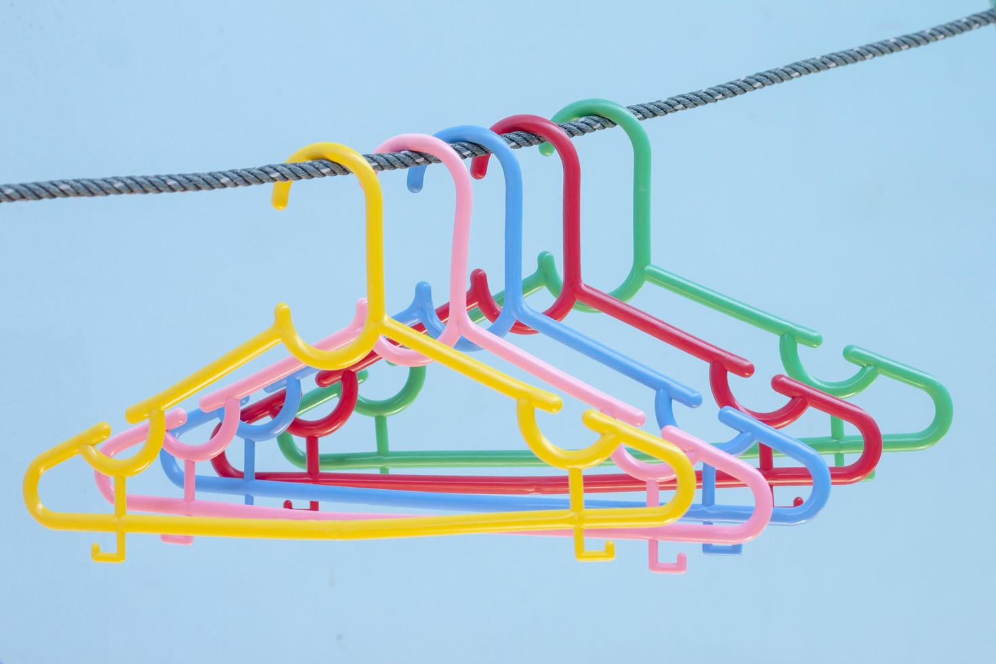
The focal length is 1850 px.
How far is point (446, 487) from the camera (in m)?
1.18
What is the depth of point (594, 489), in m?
1.17
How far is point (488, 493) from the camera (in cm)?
118.0
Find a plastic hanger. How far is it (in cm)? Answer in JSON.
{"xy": [347, 358], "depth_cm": 102.5}
